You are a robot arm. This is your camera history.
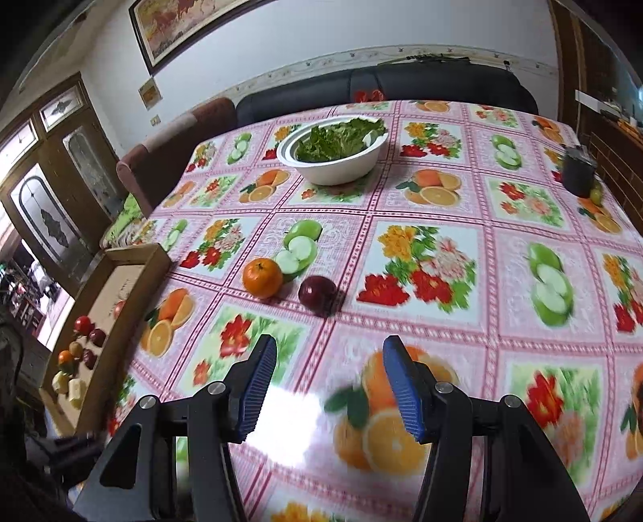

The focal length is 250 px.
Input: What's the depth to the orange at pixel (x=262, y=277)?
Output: 0.199 m
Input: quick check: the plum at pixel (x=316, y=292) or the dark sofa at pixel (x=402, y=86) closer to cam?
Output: the plum
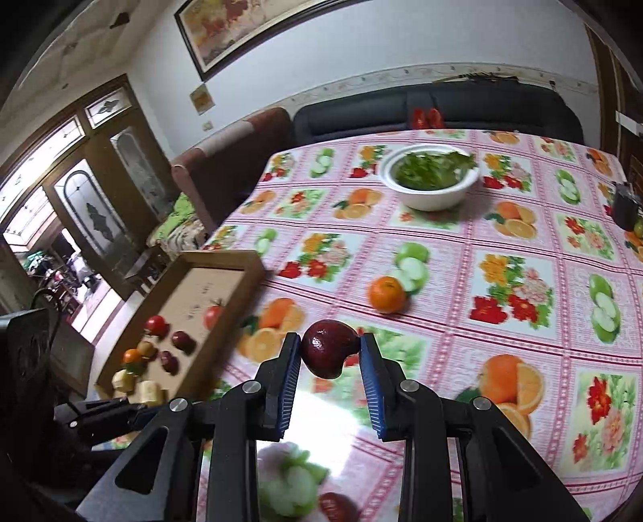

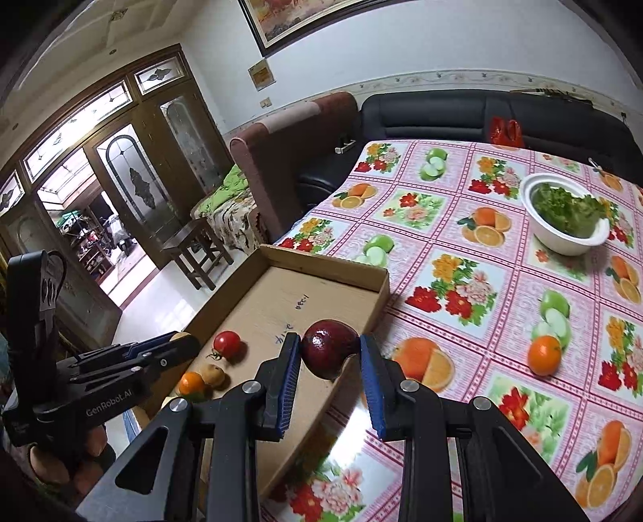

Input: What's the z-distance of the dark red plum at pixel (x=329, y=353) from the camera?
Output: 0.109 m
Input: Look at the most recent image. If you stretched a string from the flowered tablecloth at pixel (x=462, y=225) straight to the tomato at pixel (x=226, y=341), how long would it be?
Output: 0.344 m
